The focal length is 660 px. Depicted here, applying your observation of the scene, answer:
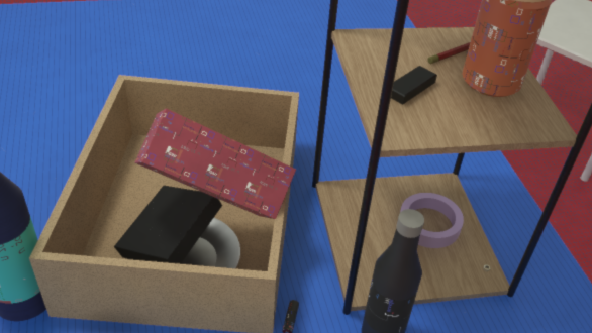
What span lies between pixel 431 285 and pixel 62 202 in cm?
53.0

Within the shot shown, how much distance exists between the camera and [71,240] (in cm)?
92.3

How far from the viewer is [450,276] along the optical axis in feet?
3.179

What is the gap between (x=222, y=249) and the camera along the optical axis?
38.74 inches

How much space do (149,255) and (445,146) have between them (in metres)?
0.428

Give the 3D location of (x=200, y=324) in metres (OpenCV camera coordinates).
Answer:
(-0.128, 0.213, 0.886)

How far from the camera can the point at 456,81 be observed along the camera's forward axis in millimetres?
839

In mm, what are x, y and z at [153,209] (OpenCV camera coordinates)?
(-208, 63, 970)

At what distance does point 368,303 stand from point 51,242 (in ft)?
1.354

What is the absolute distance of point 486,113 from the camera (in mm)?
791

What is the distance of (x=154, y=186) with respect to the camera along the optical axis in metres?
1.090

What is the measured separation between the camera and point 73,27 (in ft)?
4.726

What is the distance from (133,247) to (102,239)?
0.101 metres

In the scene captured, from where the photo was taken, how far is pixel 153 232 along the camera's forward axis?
932mm

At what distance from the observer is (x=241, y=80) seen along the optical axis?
4.380 ft

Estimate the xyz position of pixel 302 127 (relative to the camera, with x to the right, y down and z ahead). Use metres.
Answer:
(0.013, -0.073, 1.232)
